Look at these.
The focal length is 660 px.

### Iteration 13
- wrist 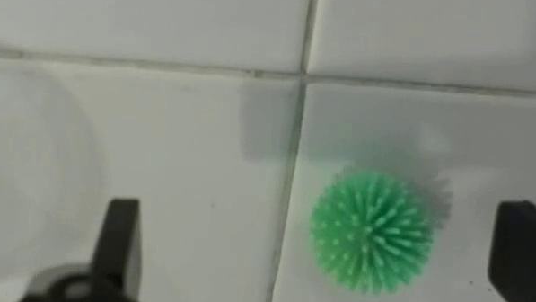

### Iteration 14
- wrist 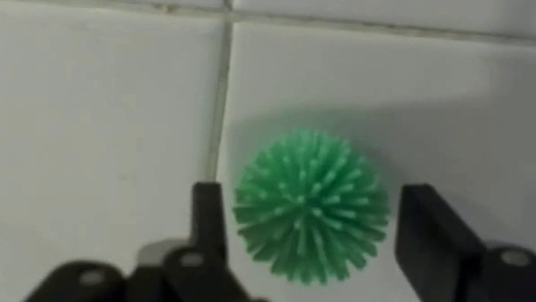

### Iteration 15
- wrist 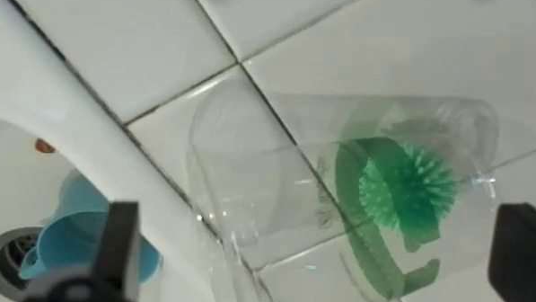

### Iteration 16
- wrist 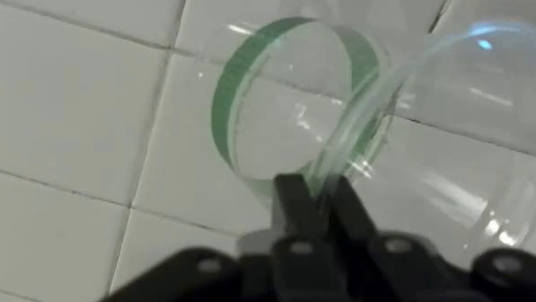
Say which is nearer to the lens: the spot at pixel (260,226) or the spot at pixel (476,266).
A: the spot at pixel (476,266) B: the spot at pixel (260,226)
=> A
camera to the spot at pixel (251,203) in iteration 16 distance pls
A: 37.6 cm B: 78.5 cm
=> A
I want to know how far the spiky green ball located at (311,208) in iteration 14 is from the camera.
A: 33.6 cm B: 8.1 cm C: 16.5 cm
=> C
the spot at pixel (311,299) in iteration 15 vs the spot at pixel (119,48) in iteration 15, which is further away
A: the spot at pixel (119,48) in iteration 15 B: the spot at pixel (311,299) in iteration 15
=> B
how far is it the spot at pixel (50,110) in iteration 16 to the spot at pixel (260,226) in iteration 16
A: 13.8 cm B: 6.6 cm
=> A
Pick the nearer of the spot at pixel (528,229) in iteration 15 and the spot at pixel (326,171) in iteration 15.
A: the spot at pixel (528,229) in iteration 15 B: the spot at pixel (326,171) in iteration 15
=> A
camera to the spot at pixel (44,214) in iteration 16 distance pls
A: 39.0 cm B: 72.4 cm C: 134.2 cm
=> A
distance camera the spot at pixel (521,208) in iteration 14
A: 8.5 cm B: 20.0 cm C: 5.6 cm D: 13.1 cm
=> B
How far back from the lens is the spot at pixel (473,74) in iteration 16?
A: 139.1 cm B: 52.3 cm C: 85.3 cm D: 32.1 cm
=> D
